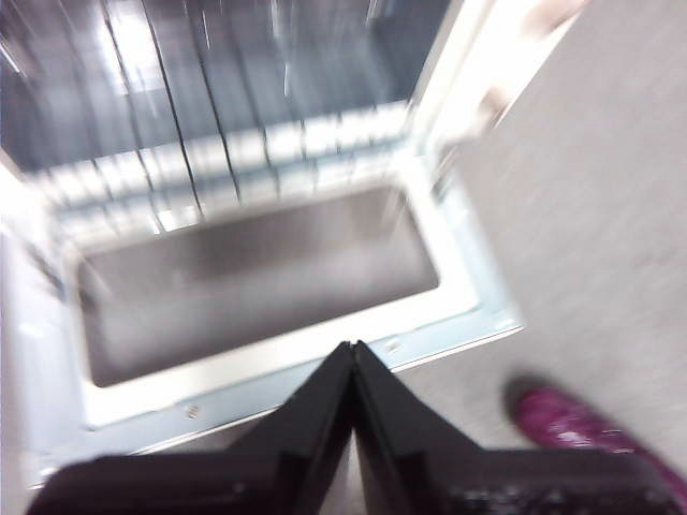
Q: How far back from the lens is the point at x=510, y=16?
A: 27 cm
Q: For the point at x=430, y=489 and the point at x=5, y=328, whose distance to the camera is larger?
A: the point at x=5, y=328
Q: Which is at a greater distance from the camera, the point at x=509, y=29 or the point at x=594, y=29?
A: the point at x=594, y=29
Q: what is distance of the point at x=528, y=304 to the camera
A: 37 cm
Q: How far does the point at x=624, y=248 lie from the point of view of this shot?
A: 40 cm
